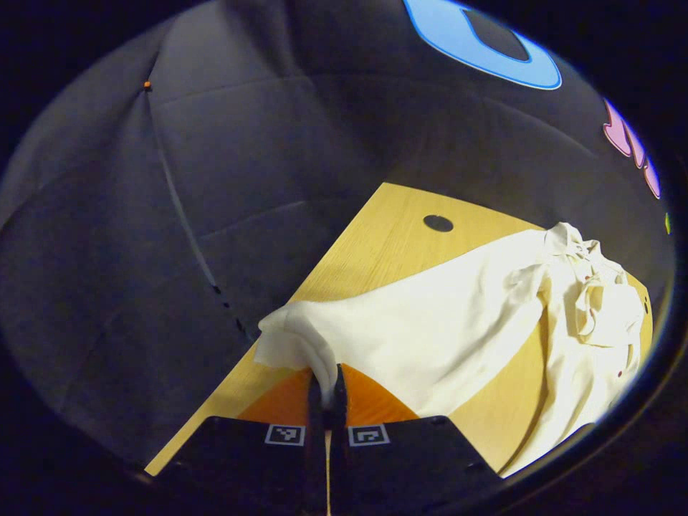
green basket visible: NO
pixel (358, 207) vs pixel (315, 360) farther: pixel (358, 207)
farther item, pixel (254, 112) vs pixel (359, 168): pixel (359, 168)
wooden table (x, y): (387, 222)
